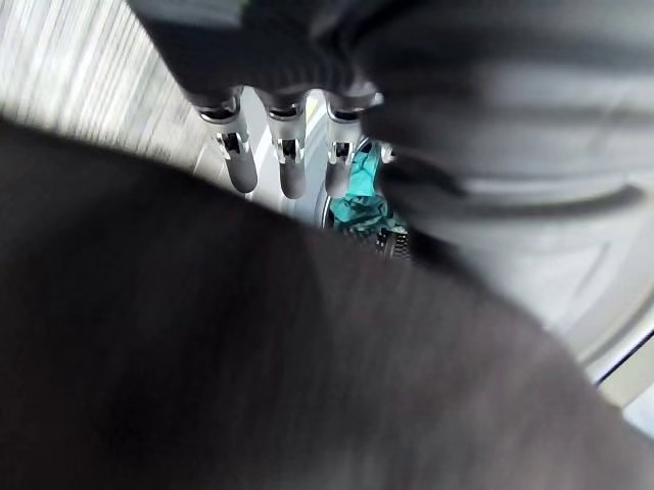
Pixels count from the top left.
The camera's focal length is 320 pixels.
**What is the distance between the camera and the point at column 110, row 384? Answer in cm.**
5.9 cm

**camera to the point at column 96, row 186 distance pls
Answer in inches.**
3.2 in

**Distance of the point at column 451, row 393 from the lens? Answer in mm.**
61 mm

